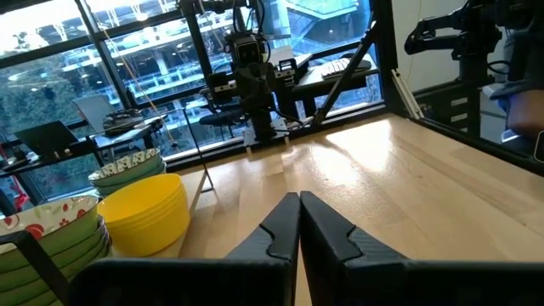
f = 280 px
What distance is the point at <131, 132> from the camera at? The distance between the lens and the point at <131, 132> is 2.111 meters.
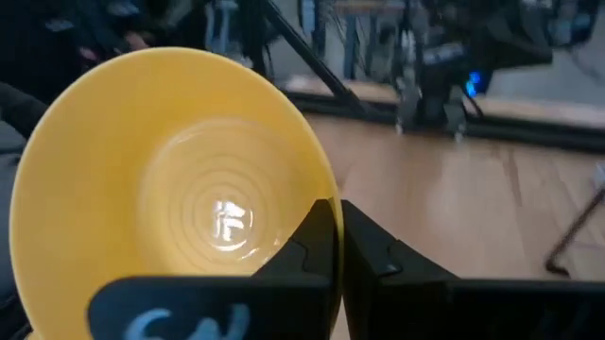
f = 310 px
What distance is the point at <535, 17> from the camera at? The distance between the lens and the point at <535, 17> is 0.324 meters.
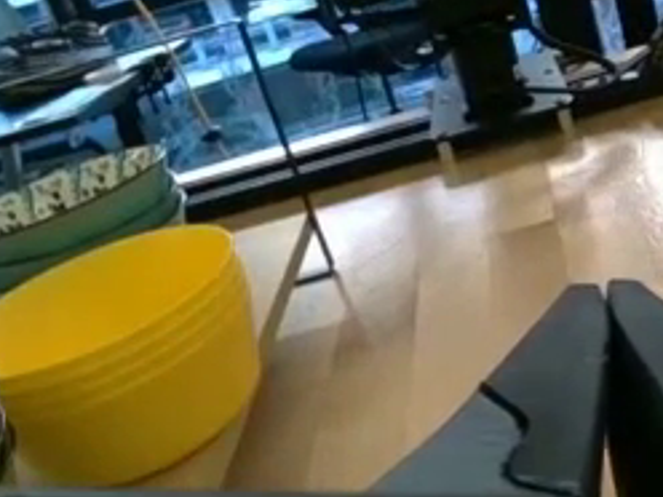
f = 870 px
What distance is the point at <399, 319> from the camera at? The distance between the lens and the point at <399, 319> is 0.525 meters.
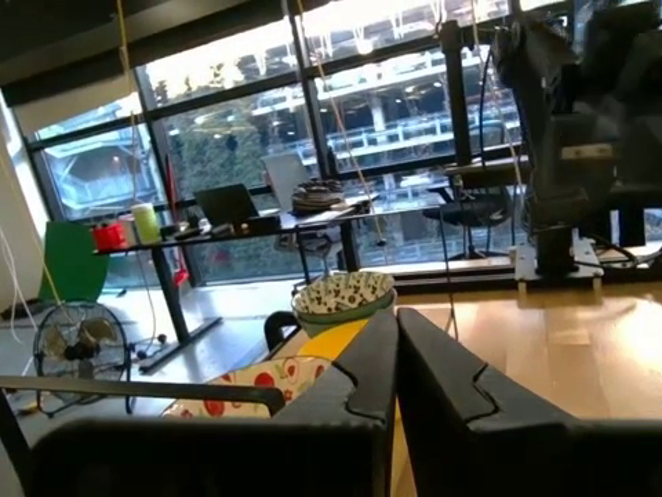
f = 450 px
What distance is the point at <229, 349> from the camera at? The distance between the lens and the point at <229, 349> is 2.808 meters.
